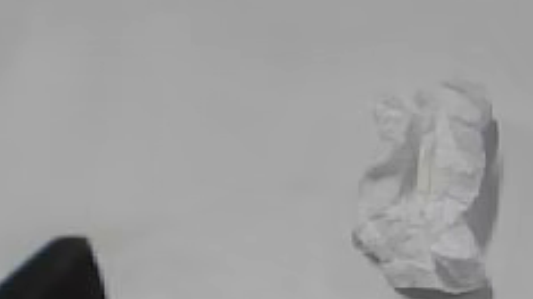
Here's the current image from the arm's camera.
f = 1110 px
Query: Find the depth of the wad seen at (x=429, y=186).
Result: ~374 mm
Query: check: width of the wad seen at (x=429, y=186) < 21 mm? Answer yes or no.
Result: No
